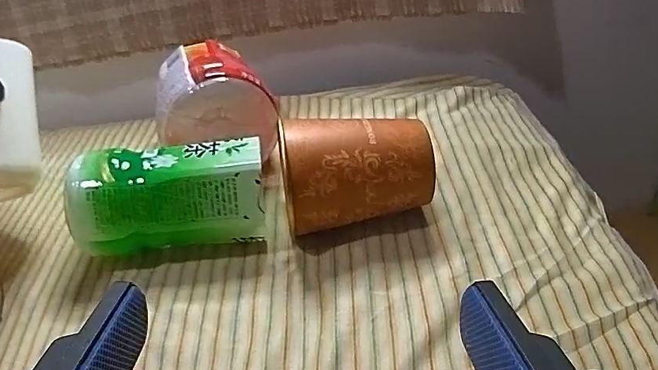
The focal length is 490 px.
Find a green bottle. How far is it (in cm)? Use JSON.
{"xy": [126, 200], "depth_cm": 25.0}
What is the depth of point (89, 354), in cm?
8.4
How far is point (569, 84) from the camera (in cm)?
47.6
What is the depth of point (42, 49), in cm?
39.9
